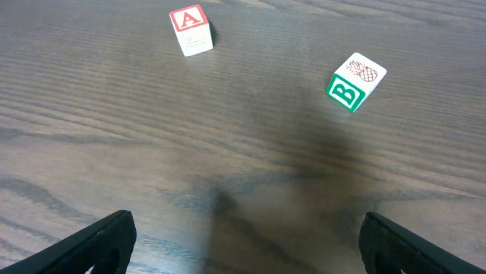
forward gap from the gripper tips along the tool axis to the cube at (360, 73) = 0.124 m
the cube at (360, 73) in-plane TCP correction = right by 0.091 m / up by 0.032 m
